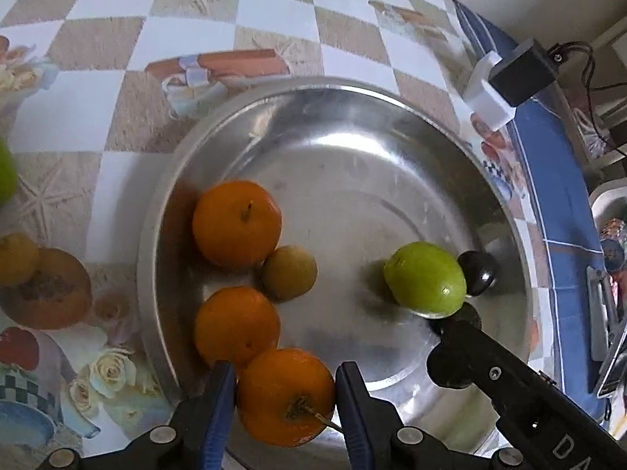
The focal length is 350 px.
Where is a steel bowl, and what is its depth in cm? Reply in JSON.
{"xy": [361, 176], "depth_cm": 20.1}
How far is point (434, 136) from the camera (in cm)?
19.6
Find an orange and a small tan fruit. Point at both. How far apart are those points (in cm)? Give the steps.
Orange: at (236, 222), depth ≈ 13.9 cm
Small tan fruit: at (289, 270), depth ≈ 15.4 cm
Gap across the image ≈ 2.9 cm
Depth gap = 15.4 − 13.9 = 1.5 cm
Distance = √(gap across the image² + depth gap²) = √(2.9² + 1.5²) = 3.3 cm
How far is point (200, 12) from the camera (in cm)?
19.5
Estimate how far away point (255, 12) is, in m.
0.210
